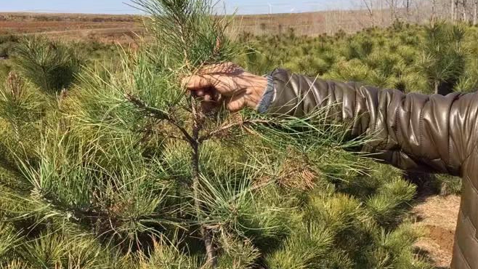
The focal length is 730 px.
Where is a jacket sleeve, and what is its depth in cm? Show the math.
Position in the image: (391, 119)
Opposite edges: (273, 92), (476, 137)
Size in the image = √((476 - 273)² + (137 - 92)²) = 208 px
True size ≈ 33.5 cm
Distance from the camera = focal length · true size / size in the image = 730 · 33.5 / 208 = 117.6 cm
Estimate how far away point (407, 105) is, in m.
1.201
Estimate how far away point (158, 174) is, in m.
1.158
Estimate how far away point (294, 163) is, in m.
1.106
